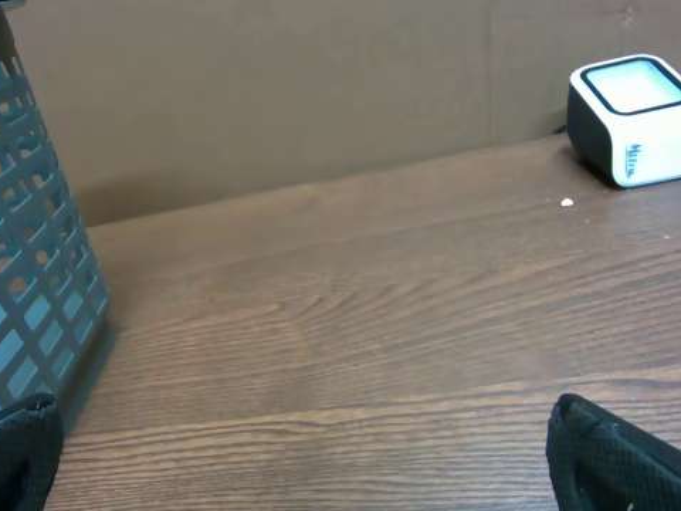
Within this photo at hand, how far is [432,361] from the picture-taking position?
321 mm

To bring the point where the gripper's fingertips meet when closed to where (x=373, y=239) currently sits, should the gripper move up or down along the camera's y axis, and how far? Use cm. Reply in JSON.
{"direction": "up", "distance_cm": 5.0}

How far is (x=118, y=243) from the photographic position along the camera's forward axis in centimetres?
57.4

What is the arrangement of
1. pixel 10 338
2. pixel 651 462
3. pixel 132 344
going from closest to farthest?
pixel 651 462
pixel 10 338
pixel 132 344

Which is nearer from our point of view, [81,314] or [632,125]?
[81,314]

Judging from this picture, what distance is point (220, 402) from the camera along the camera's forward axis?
1.050 ft

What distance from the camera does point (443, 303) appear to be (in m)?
0.368

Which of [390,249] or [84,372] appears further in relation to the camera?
[390,249]

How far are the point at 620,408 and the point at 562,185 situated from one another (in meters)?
0.275

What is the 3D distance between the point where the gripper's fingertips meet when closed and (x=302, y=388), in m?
0.233

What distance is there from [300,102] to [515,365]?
41.3 cm

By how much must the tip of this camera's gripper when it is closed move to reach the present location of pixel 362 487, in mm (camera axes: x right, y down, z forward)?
(21, 93, 158)

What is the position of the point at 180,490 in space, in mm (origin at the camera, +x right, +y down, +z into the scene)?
(-96, 141, 267)

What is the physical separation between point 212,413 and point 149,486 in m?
0.059

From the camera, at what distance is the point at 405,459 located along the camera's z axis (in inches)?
10.35

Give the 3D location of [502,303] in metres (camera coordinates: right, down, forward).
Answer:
(0.121, 0.036, 0.356)

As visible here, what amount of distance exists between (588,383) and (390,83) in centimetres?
41.1

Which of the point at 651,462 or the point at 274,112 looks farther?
the point at 274,112

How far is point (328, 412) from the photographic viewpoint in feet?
0.979

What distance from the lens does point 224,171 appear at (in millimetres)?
627

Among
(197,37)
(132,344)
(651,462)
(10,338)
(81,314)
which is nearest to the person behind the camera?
(651,462)

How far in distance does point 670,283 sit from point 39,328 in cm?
43.3

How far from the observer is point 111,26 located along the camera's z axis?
527mm

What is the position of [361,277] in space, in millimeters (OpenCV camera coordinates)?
(17, 20, 416)

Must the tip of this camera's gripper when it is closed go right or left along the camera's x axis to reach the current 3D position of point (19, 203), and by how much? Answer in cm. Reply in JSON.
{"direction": "left", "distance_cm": 19.4}

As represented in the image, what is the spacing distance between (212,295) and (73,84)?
364mm

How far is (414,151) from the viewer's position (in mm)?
613
